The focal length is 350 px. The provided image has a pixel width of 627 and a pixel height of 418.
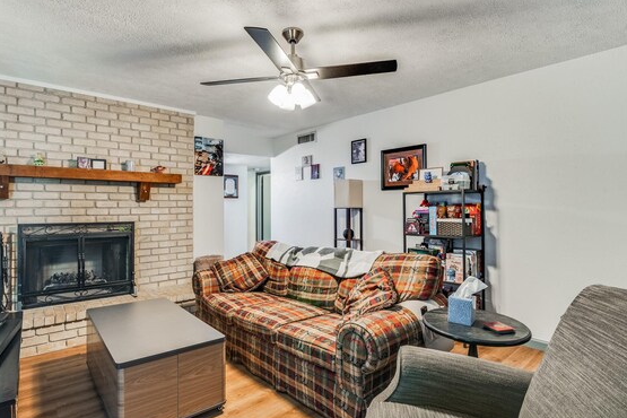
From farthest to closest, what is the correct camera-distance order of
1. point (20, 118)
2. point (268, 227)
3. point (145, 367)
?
point (268, 227) → point (20, 118) → point (145, 367)

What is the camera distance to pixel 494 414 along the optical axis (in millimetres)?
1364

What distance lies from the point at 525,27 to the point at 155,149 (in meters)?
3.65

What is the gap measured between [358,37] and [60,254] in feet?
11.1

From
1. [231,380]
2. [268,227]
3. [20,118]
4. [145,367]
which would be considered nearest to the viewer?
[145,367]

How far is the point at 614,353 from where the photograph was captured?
1.03m

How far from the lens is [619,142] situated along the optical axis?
2664 mm

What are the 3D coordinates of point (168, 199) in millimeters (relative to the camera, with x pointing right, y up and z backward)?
(-1713, 116, -4055)

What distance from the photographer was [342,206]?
429 centimetres

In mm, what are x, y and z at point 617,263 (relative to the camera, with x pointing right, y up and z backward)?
(2273, -408, -2692)

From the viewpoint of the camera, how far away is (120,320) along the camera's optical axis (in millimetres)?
2380

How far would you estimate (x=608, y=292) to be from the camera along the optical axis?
1191 millimetres

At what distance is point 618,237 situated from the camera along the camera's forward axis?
2.68 m

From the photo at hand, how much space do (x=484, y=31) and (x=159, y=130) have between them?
3365mm

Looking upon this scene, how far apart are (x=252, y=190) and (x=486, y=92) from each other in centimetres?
469

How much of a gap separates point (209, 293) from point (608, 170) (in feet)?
11.0

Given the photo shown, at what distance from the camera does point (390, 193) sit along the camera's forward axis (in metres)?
4.17

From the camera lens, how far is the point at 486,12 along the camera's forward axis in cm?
213

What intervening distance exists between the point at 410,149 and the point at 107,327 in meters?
3.28

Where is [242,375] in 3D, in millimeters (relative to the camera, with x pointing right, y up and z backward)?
(-530, -1231, -2586)

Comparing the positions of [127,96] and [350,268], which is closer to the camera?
[350,268]

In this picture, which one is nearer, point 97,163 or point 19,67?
point 19,67
